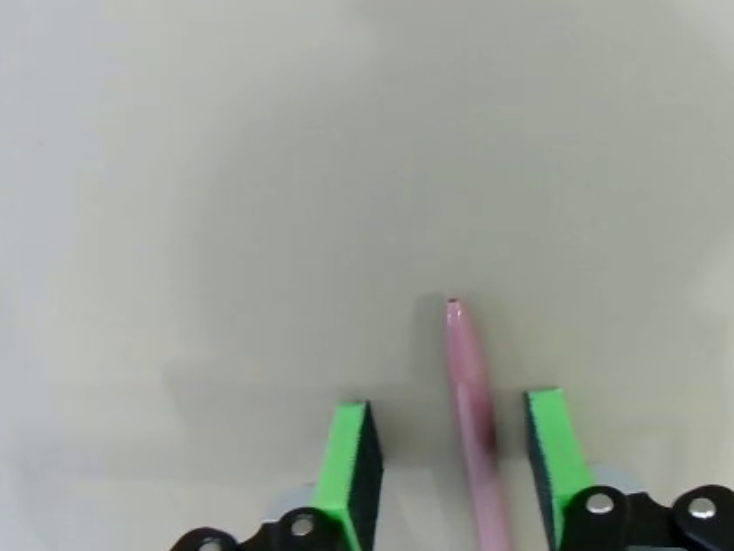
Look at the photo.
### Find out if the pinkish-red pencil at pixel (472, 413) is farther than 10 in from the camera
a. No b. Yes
a

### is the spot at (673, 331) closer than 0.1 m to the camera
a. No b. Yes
a

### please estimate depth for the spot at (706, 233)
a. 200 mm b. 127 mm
b

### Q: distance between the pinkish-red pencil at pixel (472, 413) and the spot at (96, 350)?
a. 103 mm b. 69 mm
a

